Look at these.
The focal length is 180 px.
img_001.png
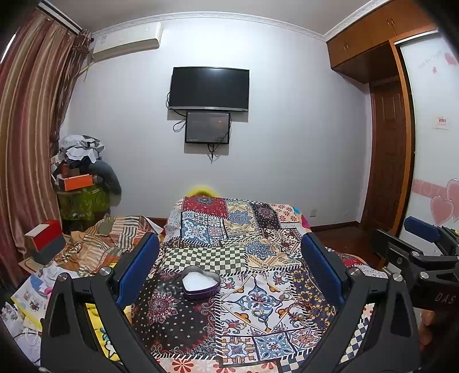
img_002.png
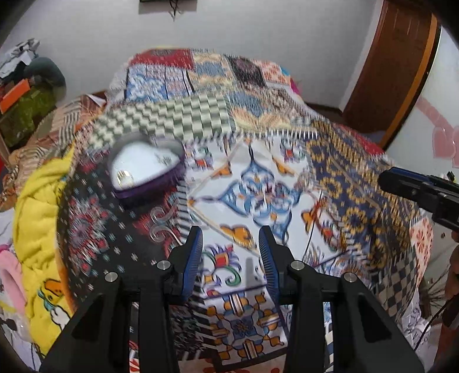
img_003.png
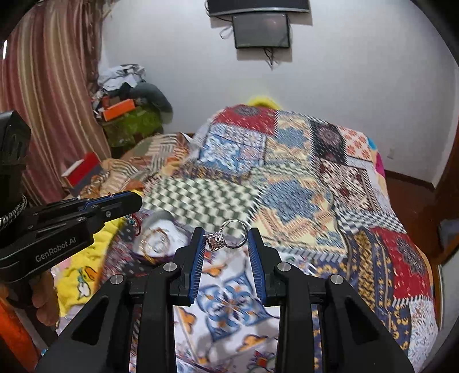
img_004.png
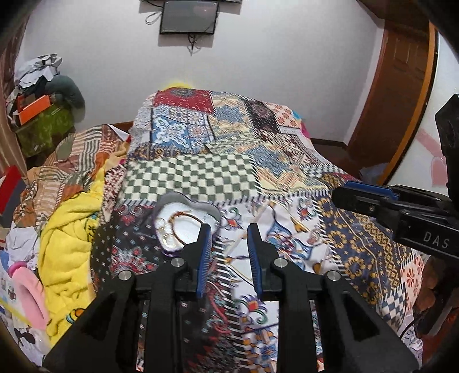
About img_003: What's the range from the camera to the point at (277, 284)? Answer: That's 7 centimetres.
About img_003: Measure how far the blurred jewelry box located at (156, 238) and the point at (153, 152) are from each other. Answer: About 83 centimetres, straight-line.
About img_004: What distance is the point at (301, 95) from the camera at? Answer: Maybe 149 centimetres.
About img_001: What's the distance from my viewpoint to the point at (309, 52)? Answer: Roughly 150 centimetres from the viewpoint.
